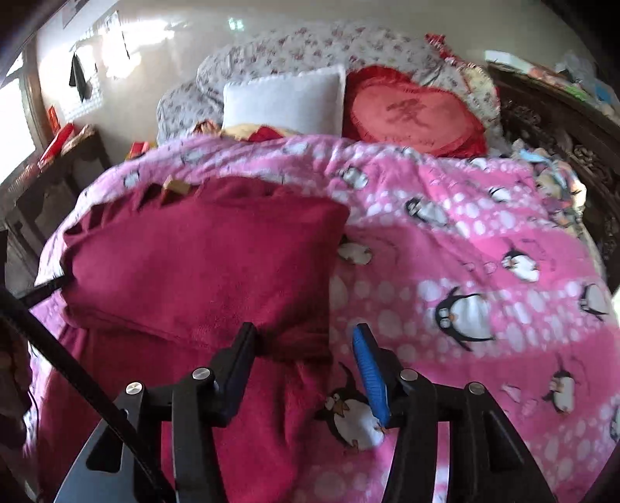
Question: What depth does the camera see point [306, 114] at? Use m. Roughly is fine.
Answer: 0.55m from the camera.

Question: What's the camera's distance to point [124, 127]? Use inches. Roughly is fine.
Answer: About 41in.

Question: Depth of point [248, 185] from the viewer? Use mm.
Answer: The camera is 226mm from point [248, 185].

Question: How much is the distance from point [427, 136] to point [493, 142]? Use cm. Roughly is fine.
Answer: I'd say 29cm.

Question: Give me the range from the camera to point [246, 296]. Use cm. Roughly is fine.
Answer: Point [246, 296] sits about 14cm away.

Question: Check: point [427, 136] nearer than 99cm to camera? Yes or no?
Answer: Yes

